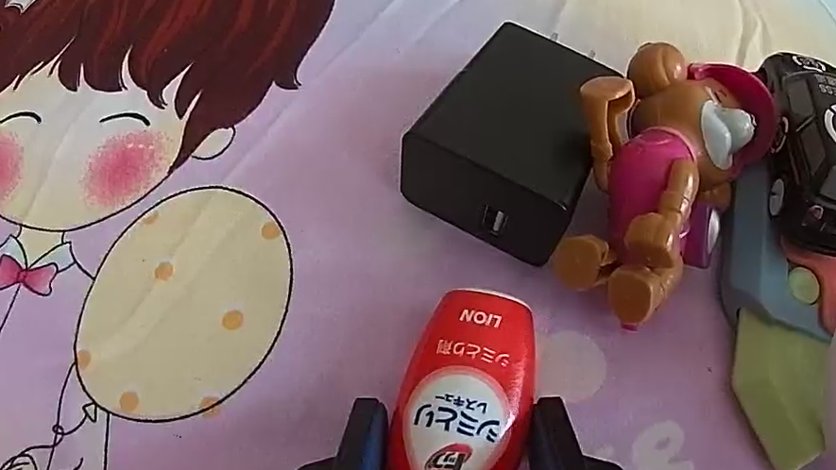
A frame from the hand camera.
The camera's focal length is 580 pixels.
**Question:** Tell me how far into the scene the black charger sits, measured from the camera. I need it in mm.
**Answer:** 126 millimeters.

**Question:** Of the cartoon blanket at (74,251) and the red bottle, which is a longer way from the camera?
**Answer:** The cartoon blanket.

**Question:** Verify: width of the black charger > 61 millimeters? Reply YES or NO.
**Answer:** NO.

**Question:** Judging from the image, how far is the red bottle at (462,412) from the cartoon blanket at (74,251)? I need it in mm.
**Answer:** 119 millimeters.

